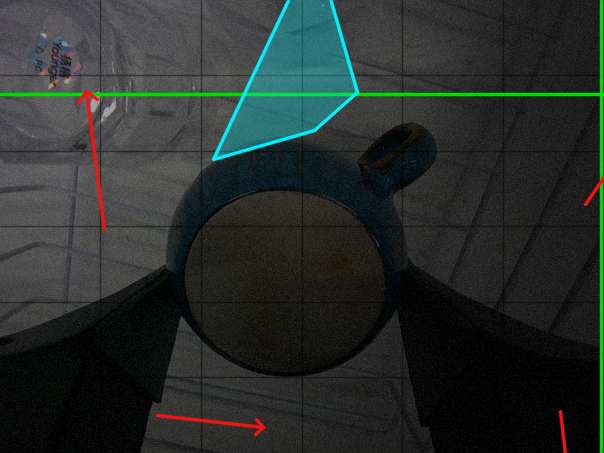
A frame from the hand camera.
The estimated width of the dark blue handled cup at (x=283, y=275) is 7.3 cm.
